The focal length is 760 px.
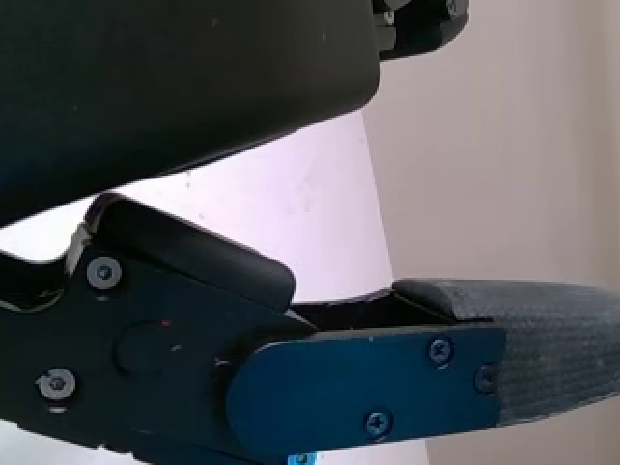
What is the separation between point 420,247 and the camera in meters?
0.614

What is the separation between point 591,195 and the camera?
0.561 meters

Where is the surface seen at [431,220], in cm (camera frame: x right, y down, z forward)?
(9.7, -0.9, 60.3)

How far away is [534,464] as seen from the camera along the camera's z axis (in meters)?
0.658

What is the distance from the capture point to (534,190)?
1.872 feet

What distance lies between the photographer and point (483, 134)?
56.7 centimetres

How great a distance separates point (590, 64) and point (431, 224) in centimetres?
16.6

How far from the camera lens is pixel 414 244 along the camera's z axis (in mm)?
613

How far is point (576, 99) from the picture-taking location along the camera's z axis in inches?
21.24

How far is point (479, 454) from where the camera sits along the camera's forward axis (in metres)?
0.669

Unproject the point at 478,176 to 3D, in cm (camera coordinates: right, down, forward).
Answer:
(12.8, -4.2, 57.9)

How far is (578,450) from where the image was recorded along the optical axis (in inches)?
25.25

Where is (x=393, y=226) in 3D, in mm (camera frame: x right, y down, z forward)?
(67, -4, 615)
